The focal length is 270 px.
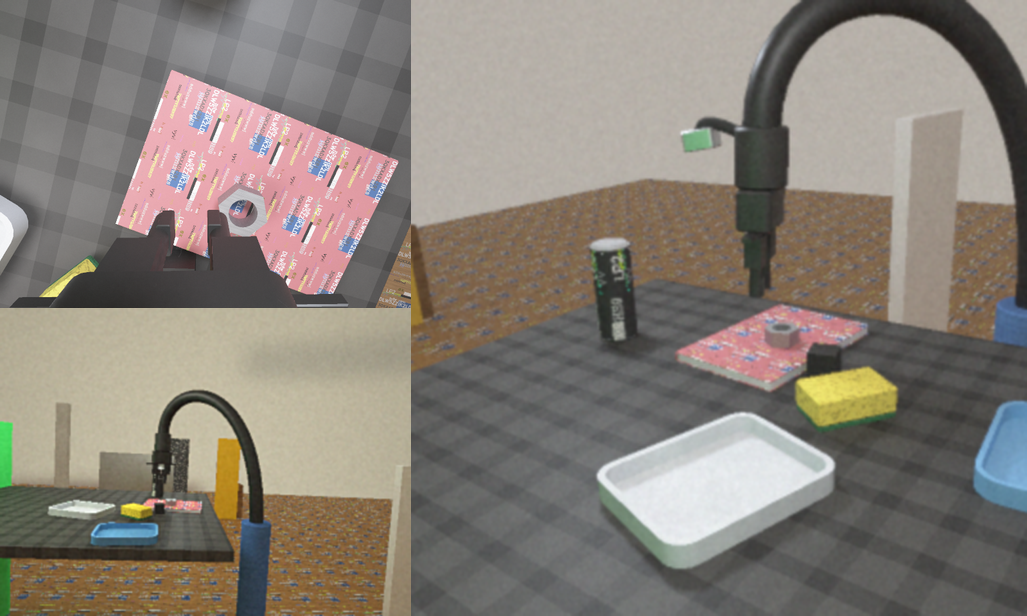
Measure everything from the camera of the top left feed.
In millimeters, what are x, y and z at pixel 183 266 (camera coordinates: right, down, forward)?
(-19, 99, 239)

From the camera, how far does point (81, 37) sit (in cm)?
24.3

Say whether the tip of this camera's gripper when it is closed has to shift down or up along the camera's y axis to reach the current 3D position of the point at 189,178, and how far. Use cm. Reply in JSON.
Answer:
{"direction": "up", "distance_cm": 2.1}

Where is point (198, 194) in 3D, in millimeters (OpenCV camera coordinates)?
(-6, 37, 250)

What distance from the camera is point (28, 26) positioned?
9.51 inches

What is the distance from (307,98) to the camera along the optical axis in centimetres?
24.9

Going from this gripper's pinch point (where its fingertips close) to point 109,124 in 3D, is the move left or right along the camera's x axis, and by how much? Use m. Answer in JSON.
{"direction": "left", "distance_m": 0.080}

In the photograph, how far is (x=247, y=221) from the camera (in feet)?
0.798

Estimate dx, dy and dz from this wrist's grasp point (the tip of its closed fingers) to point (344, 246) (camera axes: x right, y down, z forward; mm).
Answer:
(139, 43, 86)

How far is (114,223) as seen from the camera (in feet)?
0.873

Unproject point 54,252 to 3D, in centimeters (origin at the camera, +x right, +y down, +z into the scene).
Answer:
(-15.1, 9.9, 27.1)

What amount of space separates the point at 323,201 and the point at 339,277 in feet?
0.256

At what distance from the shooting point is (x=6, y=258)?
261 mm

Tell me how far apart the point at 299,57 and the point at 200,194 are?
0.153 m

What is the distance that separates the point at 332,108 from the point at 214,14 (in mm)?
137

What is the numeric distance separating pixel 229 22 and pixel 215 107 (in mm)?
78

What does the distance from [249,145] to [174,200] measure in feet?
0.278

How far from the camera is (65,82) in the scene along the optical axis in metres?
0.248

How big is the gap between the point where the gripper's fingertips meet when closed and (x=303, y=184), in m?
0.127

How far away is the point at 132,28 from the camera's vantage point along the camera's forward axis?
0.241 metres

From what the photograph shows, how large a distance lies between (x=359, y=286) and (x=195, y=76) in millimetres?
264

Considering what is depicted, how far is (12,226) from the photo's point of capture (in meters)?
0.246
